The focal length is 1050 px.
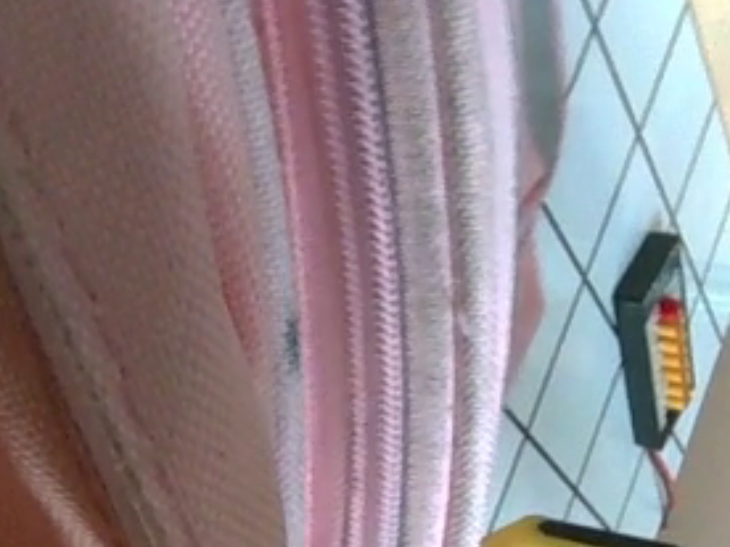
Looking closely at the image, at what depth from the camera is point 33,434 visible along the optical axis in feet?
0.28

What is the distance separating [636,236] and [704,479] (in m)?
0.32

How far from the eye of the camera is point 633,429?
0.74m

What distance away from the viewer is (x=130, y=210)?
7.6cm

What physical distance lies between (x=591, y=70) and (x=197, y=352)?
0.55 metres

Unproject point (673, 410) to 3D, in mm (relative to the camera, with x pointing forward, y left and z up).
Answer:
(749, -211, -97)

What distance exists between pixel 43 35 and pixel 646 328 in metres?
0.64

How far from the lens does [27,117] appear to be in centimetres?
7.3

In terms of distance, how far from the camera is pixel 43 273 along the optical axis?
7.3 centimetres

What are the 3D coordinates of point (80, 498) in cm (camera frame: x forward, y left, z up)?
(8.5, 2.4, -1.9)

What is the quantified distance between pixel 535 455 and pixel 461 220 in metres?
0.52

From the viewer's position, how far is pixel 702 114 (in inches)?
29.64

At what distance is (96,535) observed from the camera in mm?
86

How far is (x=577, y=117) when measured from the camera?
587 millimetres

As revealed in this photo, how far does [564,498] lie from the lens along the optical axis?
66.2 centimetres

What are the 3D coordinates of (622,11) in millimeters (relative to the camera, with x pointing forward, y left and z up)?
(614, -141, 144)
